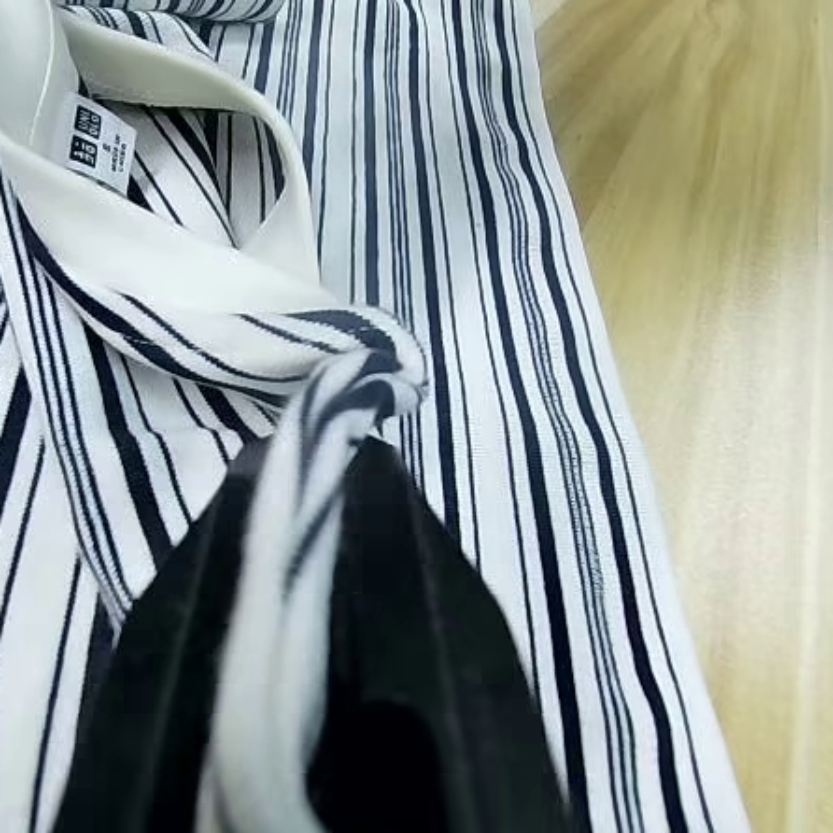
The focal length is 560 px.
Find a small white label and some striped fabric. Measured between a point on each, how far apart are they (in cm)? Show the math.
Small white label: pixel (98, 141), depth ≈ 13.4 cm
Striped fabric: pixel (6, 374), depth ≈ 11.6 cm
Difference in the image plane ≈ 5.7 cm
Depth difference = 13.4 - 11.6 = 1.8 cm
Straight-line distance = √(difference in the image plane² + depth difference²) = √(5.7² + 1.8²) = 6.0 cm
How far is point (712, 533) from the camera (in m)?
0.14
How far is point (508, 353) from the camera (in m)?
0.16
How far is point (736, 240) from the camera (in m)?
0.21
